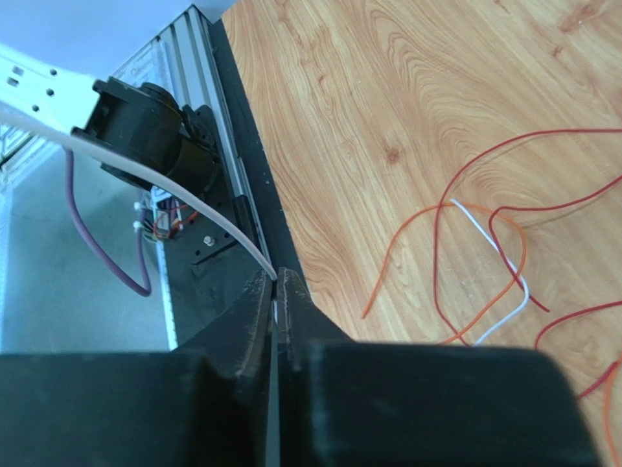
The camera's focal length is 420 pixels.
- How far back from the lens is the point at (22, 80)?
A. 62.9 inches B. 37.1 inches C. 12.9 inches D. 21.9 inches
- C. 12.9 inches
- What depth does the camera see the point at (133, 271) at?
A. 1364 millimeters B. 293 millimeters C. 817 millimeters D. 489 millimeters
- D. 489 millimeters
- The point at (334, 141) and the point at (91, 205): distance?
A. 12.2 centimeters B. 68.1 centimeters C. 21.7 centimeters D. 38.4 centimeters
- D. 38.4 centimeters
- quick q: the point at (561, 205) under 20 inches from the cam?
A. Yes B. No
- A. Yes
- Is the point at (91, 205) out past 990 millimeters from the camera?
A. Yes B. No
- B. No
